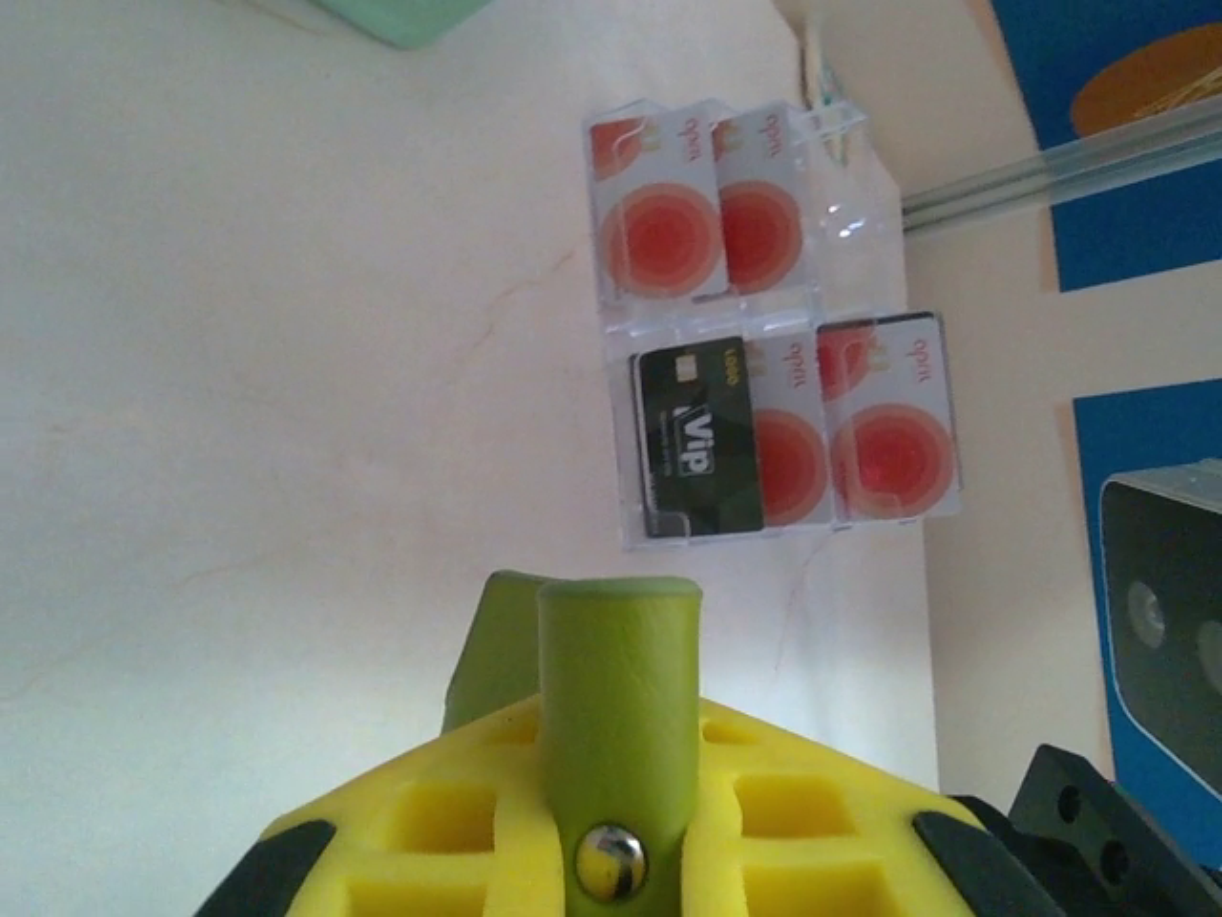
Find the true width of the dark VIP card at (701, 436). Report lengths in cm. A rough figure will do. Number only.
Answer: 5
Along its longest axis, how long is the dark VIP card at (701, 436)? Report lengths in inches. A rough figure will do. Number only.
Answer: 3
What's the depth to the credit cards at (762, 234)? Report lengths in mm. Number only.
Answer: 343
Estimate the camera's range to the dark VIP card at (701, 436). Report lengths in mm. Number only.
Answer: 331
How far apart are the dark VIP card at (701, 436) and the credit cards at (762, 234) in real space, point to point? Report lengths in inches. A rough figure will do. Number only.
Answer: 4
